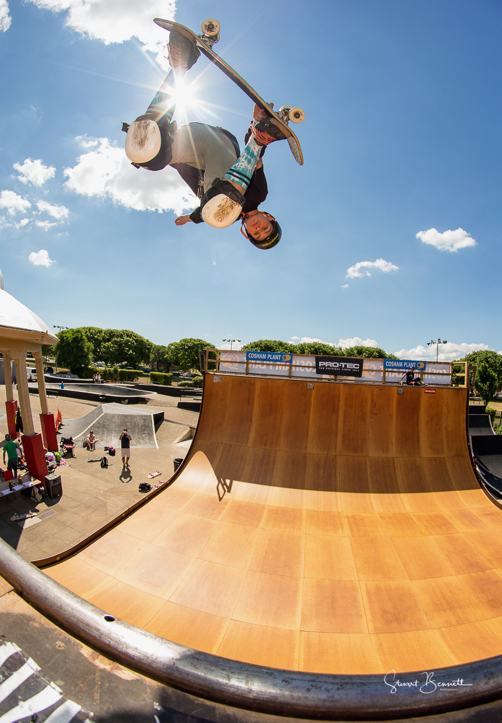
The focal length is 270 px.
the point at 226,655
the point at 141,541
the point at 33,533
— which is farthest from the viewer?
the point at 33,533

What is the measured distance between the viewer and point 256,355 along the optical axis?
11.0 meters

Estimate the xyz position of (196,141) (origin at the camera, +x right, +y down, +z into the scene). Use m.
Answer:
(-1.27, -5.13, 6.27)

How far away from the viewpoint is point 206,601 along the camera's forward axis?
15.6 ft

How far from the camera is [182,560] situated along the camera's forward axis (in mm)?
5492

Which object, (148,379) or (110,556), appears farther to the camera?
(148,379)

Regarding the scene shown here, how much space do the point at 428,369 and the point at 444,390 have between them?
1714 mm

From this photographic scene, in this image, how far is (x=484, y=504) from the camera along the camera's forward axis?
7371mm

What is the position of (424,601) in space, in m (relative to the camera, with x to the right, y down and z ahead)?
(3.11, 4.30, 4.82)

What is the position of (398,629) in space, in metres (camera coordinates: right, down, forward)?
(2.42, 4.38, 4.40)

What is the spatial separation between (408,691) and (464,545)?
6.52 metres

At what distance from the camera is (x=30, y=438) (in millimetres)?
9062

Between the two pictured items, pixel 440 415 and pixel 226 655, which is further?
pixel 440 415

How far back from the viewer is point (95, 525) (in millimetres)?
7625

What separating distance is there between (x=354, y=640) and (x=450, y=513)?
4.43 metres

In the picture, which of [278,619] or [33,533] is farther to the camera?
[33,533]

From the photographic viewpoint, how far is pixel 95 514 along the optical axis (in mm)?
8164

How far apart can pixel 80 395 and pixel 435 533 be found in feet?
94.3

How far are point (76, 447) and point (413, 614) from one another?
48.5ft

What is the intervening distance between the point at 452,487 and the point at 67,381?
4233cm

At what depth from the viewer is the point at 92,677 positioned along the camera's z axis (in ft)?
4.38

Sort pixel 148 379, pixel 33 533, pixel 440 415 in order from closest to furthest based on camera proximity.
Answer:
pixel 33 533 → pixel 440 415 → pixel 148 379

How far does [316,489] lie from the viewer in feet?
24.1
